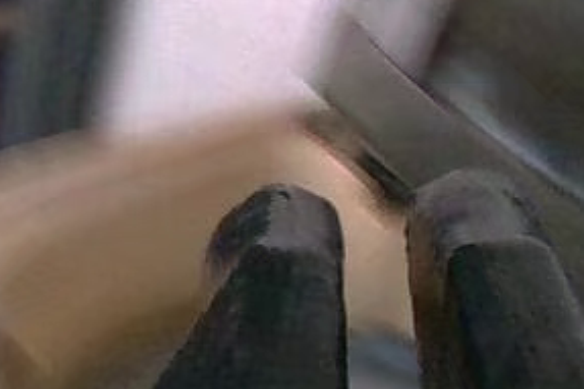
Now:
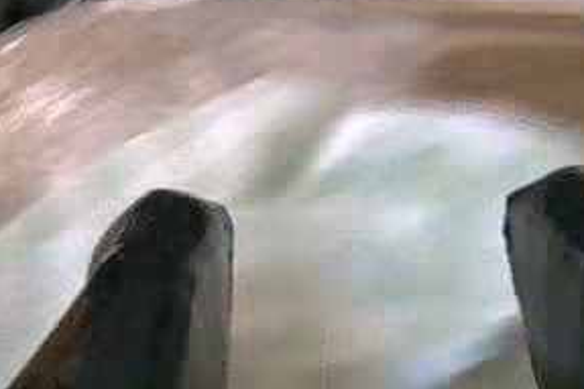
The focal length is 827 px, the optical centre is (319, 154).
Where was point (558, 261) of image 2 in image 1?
on the gripper
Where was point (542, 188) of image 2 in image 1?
on the gripper
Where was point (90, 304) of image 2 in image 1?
on the gripper
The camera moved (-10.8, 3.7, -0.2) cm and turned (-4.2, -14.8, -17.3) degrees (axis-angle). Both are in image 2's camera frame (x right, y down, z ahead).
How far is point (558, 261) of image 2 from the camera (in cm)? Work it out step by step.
Match in image 1: it moves with the camera, so can't triangulate
Depth ~ 8.4 cm
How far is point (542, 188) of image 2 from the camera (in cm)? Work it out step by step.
Match in image 1: it moves with the camera, so can't triangulate
Depth ~ 9.4 cm
